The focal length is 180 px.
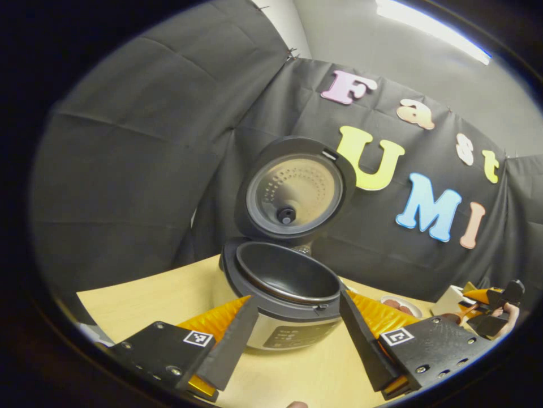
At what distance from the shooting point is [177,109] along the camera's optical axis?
57.4cm

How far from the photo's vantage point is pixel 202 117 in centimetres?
69.5

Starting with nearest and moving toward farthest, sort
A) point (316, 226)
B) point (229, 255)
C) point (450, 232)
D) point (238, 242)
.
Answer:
point (229, 255), point (238, 242), point (316, 226), point (450, 232)

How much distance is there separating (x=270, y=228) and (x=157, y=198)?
0.557 metres

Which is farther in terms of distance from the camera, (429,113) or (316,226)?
(429,113)

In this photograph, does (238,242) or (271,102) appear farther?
(271,102)

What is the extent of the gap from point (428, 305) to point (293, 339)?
0.941m

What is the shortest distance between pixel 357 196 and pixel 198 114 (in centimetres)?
85.2

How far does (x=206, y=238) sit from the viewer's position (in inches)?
37.96

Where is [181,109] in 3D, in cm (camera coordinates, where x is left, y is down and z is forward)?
(39.3, -43.9, 58.8)

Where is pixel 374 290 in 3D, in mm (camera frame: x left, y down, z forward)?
(-479, 480, 672)

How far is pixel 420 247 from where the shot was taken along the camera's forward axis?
26.53 inches

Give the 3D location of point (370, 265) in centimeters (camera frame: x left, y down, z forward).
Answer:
(-49.1, 35.7, 76.6)

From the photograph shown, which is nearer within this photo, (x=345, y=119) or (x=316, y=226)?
(x=316, y=226)

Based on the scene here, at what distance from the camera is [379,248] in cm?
75.0

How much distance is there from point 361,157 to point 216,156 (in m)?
0.720

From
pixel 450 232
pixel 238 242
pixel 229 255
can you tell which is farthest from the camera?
pixel 450 232

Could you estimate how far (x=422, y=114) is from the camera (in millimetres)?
634

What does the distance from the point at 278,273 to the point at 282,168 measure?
0.276 metres

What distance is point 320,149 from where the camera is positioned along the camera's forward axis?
0.325 m

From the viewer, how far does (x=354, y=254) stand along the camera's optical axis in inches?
31.14

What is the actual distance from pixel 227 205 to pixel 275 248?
0.581 metres

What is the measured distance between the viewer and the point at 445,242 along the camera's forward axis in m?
0.616
